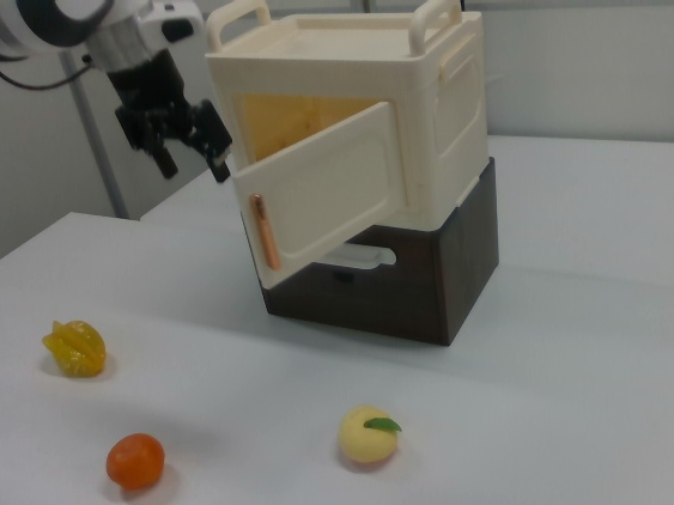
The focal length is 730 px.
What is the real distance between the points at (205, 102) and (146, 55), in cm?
8.2
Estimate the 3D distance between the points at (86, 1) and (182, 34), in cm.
12.2
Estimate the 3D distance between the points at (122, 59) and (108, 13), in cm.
5.0
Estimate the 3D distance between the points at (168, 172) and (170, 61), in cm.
16.4
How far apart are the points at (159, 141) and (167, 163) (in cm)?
2.9
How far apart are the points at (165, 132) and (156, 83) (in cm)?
7.7
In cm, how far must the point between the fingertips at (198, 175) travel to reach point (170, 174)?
4.4
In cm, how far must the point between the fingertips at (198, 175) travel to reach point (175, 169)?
4.5
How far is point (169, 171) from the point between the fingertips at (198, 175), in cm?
4.5
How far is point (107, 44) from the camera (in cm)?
77.5
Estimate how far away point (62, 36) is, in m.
0.69
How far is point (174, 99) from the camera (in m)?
0.84
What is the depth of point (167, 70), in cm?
82.6
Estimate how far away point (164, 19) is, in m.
0.79
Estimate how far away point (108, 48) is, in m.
0.78
